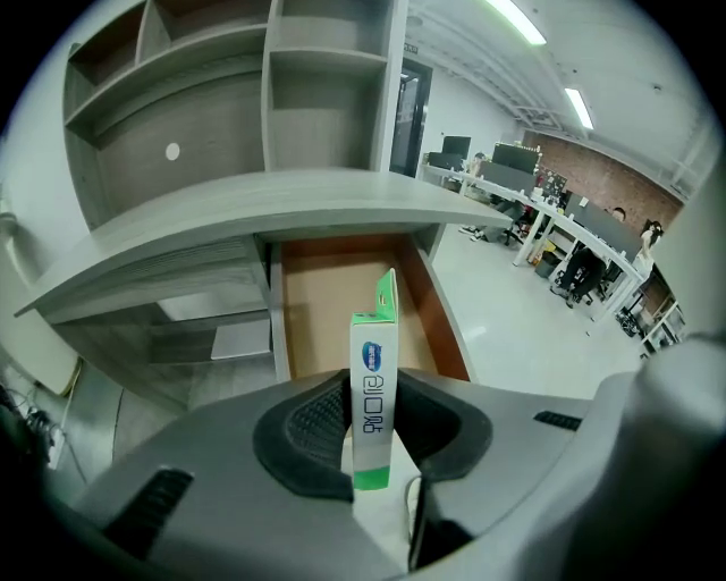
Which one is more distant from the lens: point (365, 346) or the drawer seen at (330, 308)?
The drawer seen at (330, 308).
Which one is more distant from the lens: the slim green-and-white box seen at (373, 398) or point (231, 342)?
Point (231, 342).
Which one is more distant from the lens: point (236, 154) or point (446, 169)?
Point (446, 169).
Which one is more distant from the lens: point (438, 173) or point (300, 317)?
Point (438, 173).
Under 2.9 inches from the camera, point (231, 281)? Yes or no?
No.
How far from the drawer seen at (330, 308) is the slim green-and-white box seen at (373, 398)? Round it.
Approx. 6 inches.
